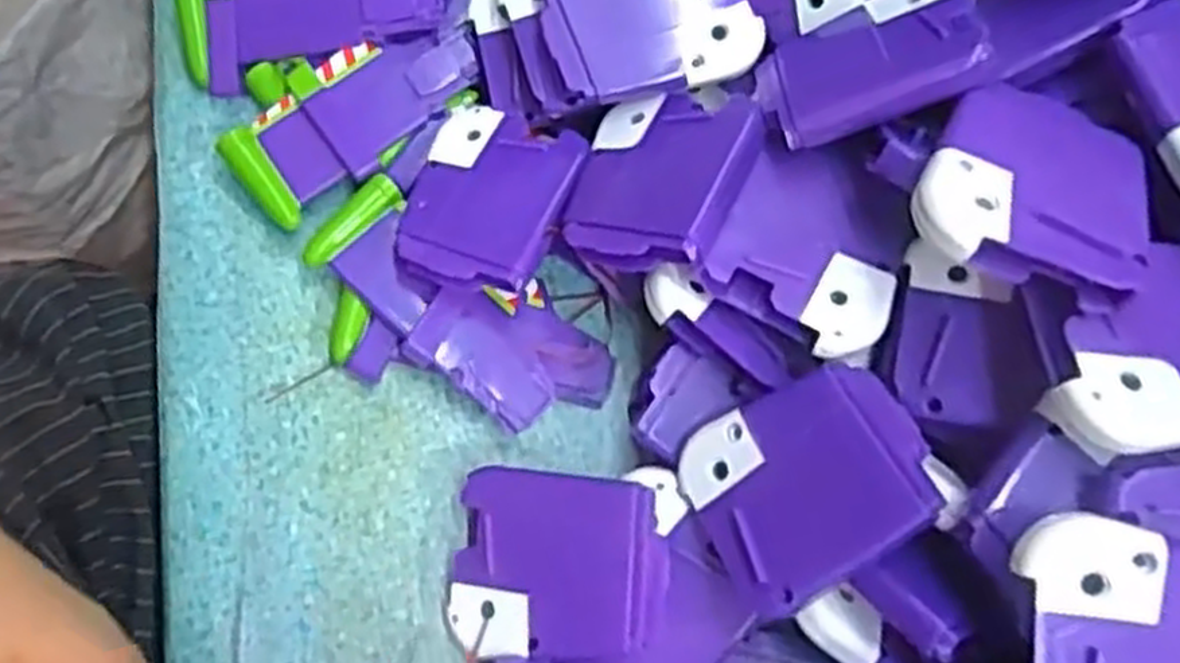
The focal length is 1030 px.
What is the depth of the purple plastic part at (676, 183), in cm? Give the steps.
Opposite edges: (566, 243), (758, 107)
True size ≈ 6.9 cm
Size in pixels = sqrt((758 - 566)^2 + (243 - 107)^2) = 235 px
Distance from the camera = focal length * true size / size in pixels = 1030 * 6.9 / 235 = 30.2 cm
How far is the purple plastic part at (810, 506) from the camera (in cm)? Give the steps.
Opposite edges: (710, 543), (911, 416)
True size ≈ 6.3 cm
Size in pixels = sqrt((911 - 710)^2 + (543 - 416)^2) = 238 px
Distance from the camera = focal length * true size / size in pixels = 1030 * 6.3 / 238 = 27.3 cm
